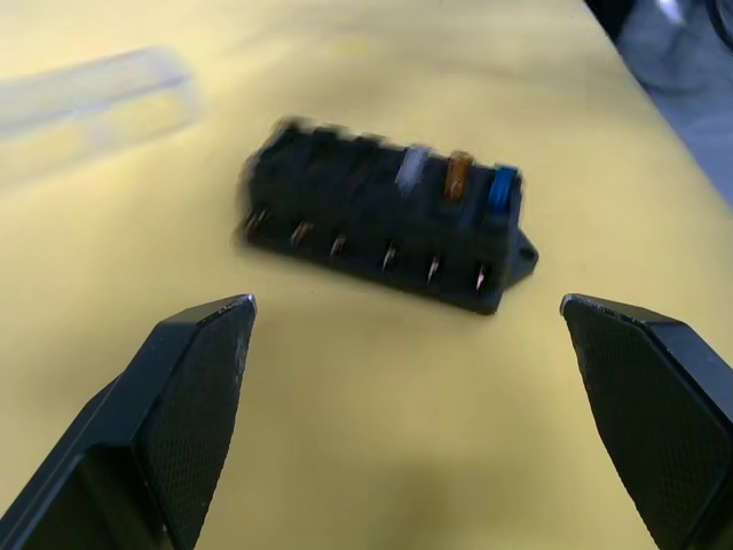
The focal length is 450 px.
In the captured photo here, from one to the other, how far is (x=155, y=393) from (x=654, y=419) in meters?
0.08

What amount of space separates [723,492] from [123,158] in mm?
211

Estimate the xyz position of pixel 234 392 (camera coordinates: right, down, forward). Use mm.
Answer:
(-26, 23, 87)

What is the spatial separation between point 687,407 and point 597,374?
0.086 feet

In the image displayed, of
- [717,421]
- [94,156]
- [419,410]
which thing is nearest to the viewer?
[717,421]

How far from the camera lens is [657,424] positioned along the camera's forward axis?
0.07 metres

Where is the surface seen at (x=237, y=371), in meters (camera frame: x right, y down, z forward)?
(-0.026, 0.019, 0.090)

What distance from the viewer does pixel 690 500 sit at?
0.06 meters

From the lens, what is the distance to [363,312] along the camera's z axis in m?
0.15

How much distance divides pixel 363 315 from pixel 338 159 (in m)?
0.05

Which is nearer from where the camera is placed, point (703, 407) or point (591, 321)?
point (703, 407)

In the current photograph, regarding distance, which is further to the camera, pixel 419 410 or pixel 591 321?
pixel 419 410

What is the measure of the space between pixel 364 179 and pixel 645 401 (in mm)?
103

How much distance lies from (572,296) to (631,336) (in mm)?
24

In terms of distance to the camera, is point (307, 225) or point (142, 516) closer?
point (142, 516)

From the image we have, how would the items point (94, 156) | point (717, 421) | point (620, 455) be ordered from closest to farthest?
1. point (717, 421)
2. point (620, 455)
3. point (94, 156)

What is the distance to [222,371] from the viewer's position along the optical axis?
0.08 meters

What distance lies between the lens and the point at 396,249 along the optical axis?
0.15 m

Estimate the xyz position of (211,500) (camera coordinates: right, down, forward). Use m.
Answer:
(-0.026, 0.038, 0.075)

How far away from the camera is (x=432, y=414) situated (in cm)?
12.0

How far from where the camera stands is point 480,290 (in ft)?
0.48

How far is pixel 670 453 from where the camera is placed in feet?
0.22

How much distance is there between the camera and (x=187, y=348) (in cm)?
6.8
